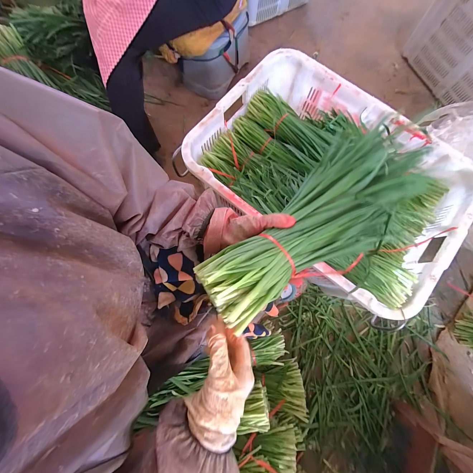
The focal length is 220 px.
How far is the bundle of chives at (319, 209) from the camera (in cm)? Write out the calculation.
Endpoints: (228, 328), (422, 149)
Real span ~ 38.2 cm
Span in the image = sqrt((422 - 228)**2 + (328 - 149)**2) = 264 px
Distance from the camera = focal length * real span / span in the image = 220 * 38.2 / 264 = 31.8 cm
